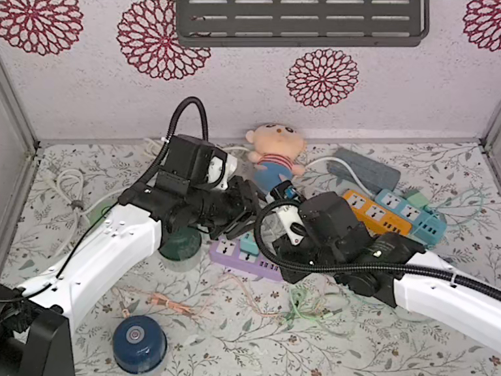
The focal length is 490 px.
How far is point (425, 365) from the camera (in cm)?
88.4
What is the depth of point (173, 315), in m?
0.94
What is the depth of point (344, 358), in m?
0.89
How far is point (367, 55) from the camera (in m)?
1.10
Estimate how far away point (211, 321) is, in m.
0.94
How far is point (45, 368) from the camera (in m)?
0.45
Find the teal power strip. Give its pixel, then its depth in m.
(428, 226), 1.043 m
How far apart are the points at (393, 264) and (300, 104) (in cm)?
70.8
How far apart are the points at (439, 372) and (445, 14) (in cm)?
71.4
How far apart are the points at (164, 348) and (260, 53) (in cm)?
66.1
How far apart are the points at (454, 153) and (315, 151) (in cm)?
35.0
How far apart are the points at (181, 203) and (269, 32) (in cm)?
47.0
